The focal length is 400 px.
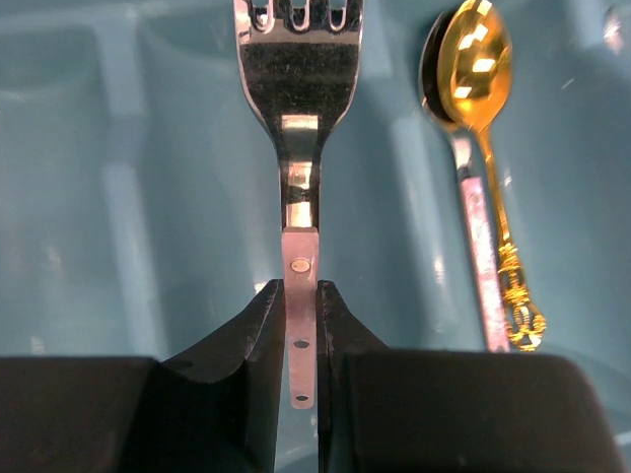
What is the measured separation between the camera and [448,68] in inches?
8.88

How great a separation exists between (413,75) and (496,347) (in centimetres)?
17.0

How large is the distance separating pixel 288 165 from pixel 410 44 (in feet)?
0.53

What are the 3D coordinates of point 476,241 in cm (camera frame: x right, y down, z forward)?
(9.6, 0.3, 23.7)

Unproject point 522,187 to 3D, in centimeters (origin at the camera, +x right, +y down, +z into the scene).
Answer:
(12.7, -3.0, 24.3)

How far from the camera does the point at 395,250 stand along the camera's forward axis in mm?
234

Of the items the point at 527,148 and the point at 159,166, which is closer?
the point at 159,166

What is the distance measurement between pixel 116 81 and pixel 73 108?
0.05 m

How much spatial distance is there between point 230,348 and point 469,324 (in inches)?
7.62

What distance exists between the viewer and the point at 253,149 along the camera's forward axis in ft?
0.76

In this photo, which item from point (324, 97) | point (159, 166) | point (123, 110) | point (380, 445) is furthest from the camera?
point (159, 166)

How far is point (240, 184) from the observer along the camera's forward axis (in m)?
0.23

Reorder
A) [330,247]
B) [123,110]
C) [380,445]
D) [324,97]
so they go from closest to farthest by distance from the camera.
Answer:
[380,445], [324,97], [123,110], [330,247]

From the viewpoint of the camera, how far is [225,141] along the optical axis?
9.05 inches

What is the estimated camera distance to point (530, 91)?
23.8 cm

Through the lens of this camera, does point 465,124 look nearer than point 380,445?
No

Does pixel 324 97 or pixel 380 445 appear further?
pixel 324 97

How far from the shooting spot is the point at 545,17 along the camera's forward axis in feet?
0.73

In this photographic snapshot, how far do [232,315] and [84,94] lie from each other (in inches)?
5.71

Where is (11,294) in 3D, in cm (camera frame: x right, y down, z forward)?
(-16.0, 3.1, 20.5)

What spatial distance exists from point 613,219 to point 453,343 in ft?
0.35

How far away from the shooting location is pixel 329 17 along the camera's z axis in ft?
0.31

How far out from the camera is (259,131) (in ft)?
0.76
